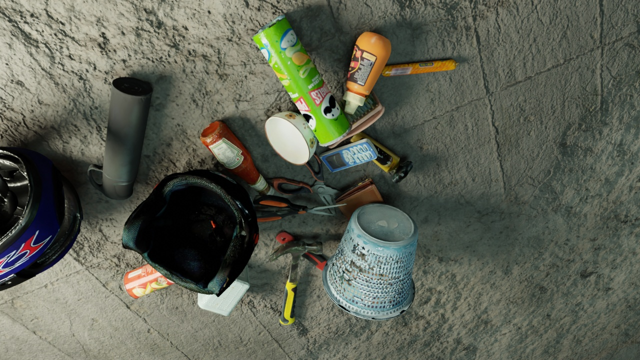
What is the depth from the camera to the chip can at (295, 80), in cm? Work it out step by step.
Edge pixels: (266, 24), (339, 140)
Real span across the line of sight ≈ 24.6 cm
Span in pixels = √((339 - 266)² + (140 - 24)²) = 137 px
Focal length ≈ 460 px
Depth = focal length × real span / span in pixels = 460 × 24.6 / 137 = 82.6 cm
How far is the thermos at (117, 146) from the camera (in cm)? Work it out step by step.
Edge pixels: (138, 78), (106, 196)
Real span across the line of sight ≈ 23.1 cm
Span in pixels = √((138 - 106)² + (196 - 78)²) = 122 px
Depth = focal length × real span / span in pixels = 460 × 23.1 / 122 = 87.1 cm
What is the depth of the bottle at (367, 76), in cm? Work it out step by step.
Edge pixels: (382, 35), (345, 112)
Real span across the line of sight ≈ 15.8 cm
Span in pixels = √((382 - 345)² + (112 - 35)²) = 85 px
Depth = focal length × real span / span in pixels = 460 × 15.8 / 85 = 85.5 cm
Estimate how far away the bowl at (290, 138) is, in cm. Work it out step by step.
Edge pixels: (276, 114), (306, 163)
Real span across the line of sight ≈ 11.5 cm
Span in pixels = √((306 - 276)² + (163 - 114)²) = 57 px
Depth = focal length × real span / span in pixels = 460 × 11.5 / 57 = 92.8 cm
